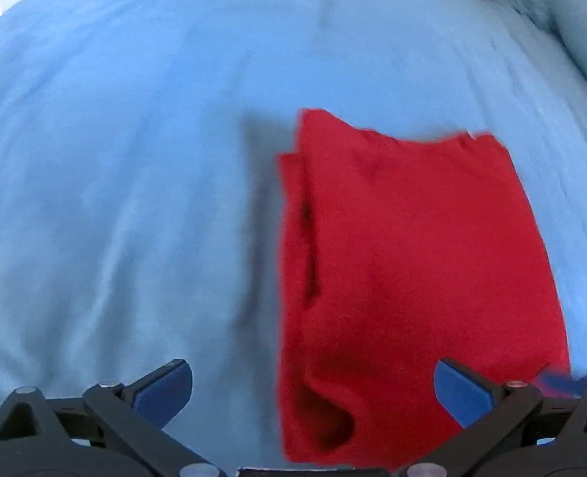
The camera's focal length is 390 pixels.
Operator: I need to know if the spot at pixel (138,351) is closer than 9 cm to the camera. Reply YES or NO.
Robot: NO
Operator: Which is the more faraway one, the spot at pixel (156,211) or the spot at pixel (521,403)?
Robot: spot at pixel (156,211)
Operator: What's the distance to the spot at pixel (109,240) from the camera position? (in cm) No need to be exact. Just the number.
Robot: 23
